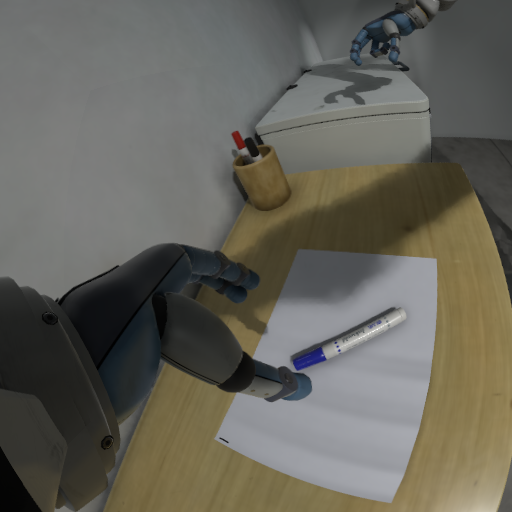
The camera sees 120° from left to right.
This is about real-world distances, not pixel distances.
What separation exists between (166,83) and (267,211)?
0.312 m

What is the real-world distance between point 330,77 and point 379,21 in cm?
50.9

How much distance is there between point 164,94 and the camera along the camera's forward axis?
329 mm

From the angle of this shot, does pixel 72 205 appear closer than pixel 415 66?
Yes

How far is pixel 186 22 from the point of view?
13.24 inches

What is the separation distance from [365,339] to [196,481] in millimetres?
263

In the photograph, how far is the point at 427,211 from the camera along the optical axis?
1.045ft

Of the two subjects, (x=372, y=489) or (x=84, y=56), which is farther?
(x=84, y=56)

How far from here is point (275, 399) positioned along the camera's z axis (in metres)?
0.103

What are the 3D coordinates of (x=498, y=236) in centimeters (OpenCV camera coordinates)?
(132.1, -10.6, 86.3)

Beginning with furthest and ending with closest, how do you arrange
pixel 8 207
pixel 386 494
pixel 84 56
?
1. pixel 84 56
2. pixel 8 207
3. pixel 386 494

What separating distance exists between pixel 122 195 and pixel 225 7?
0.652 meters

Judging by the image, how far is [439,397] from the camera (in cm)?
16.8

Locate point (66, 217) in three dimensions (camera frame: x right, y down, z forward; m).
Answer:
(-0.219, -0.044, 0.221)

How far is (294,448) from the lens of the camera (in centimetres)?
19.5

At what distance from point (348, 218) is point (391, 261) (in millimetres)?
113

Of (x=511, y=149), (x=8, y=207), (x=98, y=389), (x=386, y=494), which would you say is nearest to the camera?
(x=98, y=389)

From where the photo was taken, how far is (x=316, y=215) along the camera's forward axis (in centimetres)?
41.6

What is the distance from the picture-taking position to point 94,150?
24.4 centimetres

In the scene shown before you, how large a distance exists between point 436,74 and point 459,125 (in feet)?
1.668

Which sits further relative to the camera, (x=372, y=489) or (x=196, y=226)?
(x=196, y=226)

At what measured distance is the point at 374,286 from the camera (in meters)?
0.285

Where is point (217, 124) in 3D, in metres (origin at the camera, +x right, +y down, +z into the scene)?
(-0.080, -0.273, 0.454)
